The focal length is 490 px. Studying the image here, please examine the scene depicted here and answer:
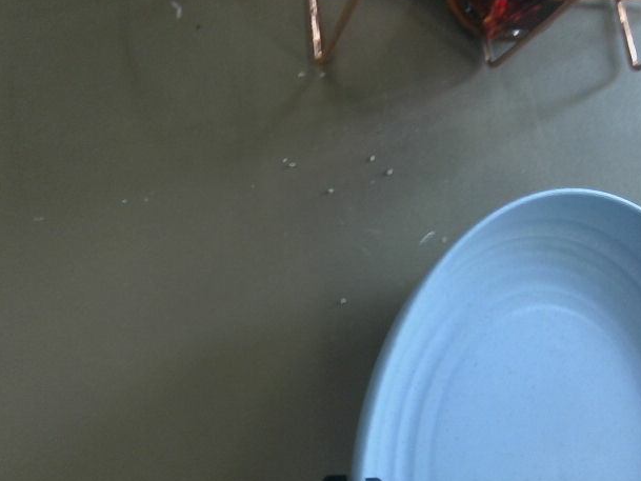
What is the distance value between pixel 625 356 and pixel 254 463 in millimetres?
178

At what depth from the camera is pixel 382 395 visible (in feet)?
0.581

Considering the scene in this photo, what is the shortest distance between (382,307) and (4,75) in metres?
0.184

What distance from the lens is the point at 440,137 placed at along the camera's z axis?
9.39 inches

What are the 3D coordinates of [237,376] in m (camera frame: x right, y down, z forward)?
(-0.034, 0.055, 0.199)

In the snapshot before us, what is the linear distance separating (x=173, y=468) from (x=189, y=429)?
1.5 cm

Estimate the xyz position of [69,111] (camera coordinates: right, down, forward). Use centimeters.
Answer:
(-10.3, -5.3, 20.1)

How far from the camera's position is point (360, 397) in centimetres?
20.9

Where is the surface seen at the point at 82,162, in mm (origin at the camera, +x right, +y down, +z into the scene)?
(-97, -32, 199)

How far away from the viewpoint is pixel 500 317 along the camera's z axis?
209 mm

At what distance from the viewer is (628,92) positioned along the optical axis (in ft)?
0.884

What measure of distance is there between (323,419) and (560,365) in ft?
0.357

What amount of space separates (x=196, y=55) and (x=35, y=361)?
0.466 ft

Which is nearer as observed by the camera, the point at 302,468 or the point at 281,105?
the point at 302,468

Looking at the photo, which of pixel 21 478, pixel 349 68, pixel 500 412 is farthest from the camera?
pixel 349 68

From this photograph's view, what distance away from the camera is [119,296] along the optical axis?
0.636 ft

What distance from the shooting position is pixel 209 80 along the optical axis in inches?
8.52

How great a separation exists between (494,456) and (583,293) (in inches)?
3.31

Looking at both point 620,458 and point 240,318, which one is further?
point 620,458

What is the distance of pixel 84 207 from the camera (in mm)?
196

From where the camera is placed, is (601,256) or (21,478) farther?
(601,256)

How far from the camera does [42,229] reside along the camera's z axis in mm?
191

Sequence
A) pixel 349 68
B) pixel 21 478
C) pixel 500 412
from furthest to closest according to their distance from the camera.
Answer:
pixel 349 68 > pixel 500 412 > pixel 21 478
